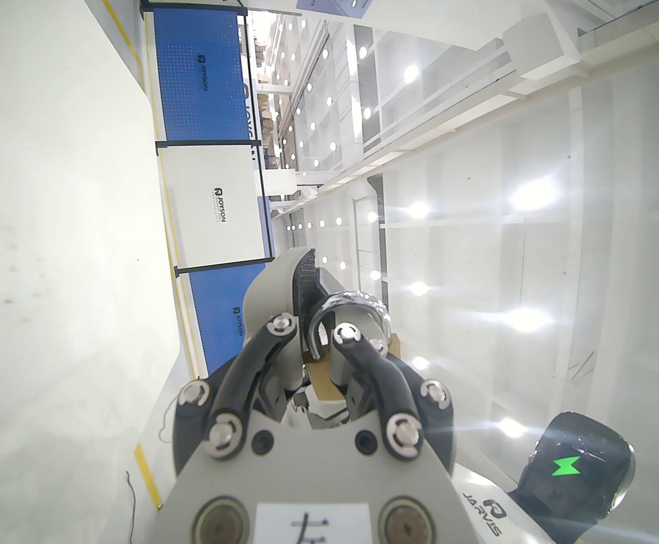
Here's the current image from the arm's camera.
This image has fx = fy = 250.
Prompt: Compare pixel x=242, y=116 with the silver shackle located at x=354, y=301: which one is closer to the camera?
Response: The silver shackle located at x=354, y=301.

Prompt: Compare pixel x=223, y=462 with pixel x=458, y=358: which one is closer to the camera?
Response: Pixel x=223, y=462.

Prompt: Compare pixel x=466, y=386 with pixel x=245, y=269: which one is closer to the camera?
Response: Pixel x=245, y=269.

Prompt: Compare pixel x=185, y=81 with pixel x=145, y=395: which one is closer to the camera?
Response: Pixel x=145, y=395.

